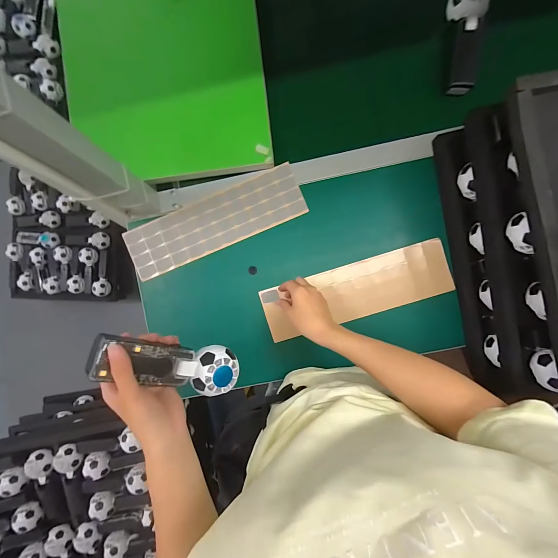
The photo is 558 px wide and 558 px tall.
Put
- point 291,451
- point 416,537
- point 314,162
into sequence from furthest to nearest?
point 314,162 → point 291,451 → point 416,537

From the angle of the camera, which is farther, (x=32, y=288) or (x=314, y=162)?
(x=32, y=288)

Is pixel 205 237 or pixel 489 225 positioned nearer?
pixel 489 225

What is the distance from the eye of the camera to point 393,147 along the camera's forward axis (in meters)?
0.549

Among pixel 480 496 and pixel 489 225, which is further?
pixel 489 225

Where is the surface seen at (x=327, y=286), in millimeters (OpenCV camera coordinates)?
(88, 17, 554)

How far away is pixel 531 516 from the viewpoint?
17.4cm

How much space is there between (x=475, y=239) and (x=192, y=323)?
0.509 metres

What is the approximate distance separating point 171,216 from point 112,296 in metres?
0.757

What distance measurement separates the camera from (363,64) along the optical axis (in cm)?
68.1

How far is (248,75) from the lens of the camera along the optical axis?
27.39 inches

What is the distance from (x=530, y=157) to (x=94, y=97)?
0.709 meters

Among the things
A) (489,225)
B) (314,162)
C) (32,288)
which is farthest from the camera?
(32,288)

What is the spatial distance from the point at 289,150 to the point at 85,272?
87.6 cm

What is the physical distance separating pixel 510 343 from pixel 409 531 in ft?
1.254

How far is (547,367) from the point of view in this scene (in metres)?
0.410

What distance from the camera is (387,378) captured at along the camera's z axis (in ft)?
1.243

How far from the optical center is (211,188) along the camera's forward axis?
21.62 inches

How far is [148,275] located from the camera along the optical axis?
0.555m

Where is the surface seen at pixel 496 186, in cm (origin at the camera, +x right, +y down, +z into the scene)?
(31.8, -13.3, 45.1)

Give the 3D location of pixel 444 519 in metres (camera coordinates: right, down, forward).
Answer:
(0.100, 0.147, 0.175)

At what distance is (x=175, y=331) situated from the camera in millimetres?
542

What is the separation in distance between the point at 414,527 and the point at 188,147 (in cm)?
76.1
